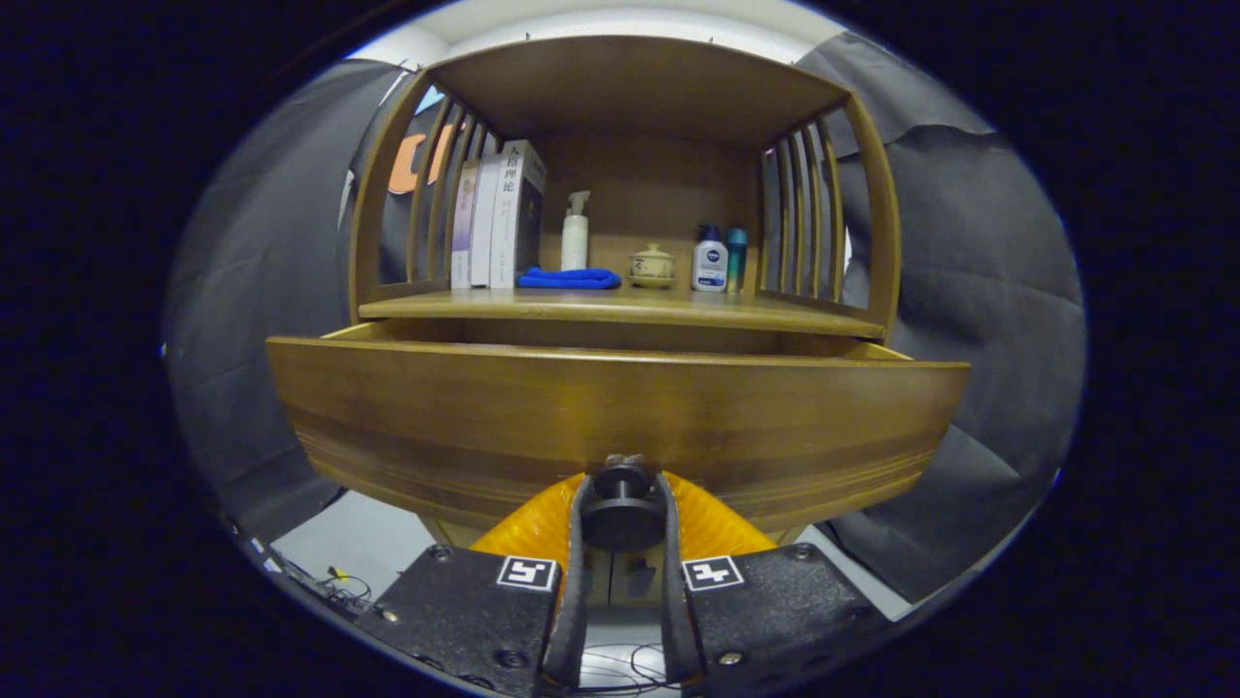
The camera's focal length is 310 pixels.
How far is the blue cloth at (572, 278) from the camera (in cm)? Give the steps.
True size ~ 14.3 cm
Edge pixels: (520, 277), (620, 279)
Apparent size = sqrt((620 - 520)**2 + (279 - 277)**2) = 100 px
Distance from the camera = focal length * true size / apparent size = 310 * 14.3 / 100 = 44.3 cm
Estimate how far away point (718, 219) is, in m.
0.530
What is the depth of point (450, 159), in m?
0.308
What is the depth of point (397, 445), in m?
0.137
